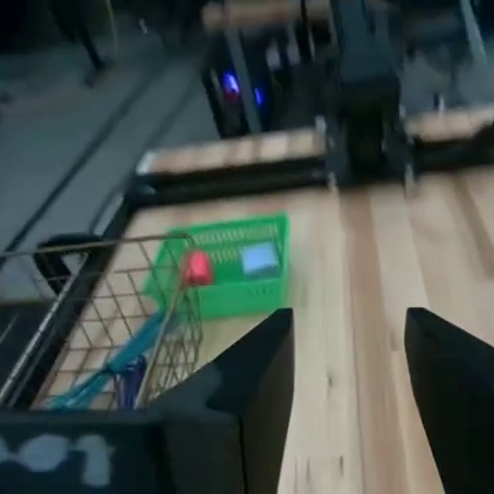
### Please estimate the fingertips' distance from the dark blue pen at (129,384). Give it in centimeters. No need to be exact. Return JSON.
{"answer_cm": 37}

